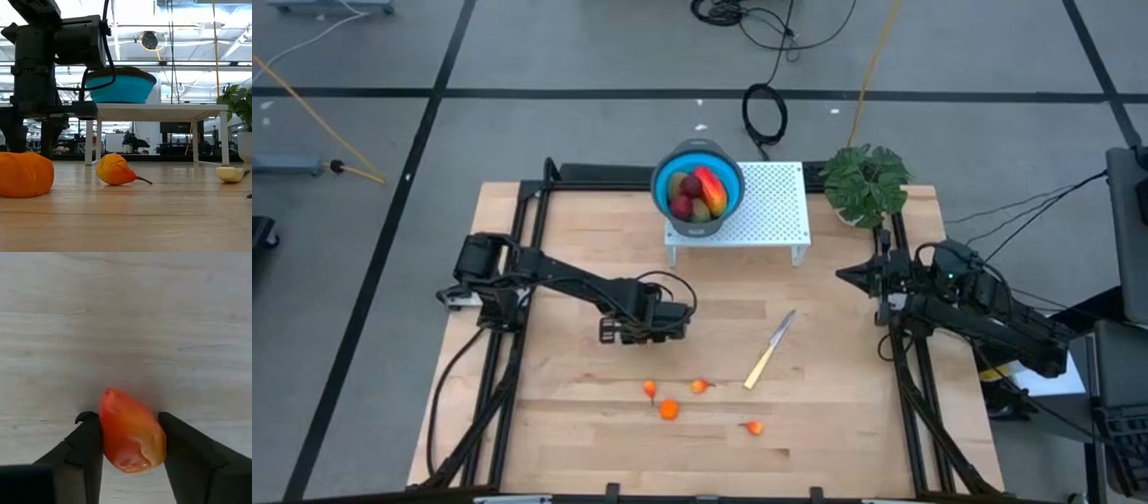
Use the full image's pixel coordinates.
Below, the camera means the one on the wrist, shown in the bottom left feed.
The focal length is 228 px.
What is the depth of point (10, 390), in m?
0.100
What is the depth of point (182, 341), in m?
0.090
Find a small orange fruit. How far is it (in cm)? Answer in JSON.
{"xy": [131, 431], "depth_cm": 8.7}
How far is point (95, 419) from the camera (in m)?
0.095
